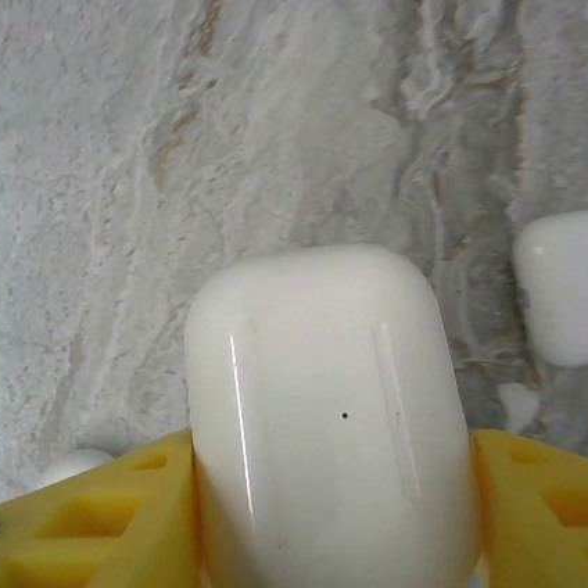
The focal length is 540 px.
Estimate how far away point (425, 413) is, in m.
0.084
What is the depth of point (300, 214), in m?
0.206
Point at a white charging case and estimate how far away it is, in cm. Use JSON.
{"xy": [332, 438], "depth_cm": 8.1}
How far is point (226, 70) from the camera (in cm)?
20.6
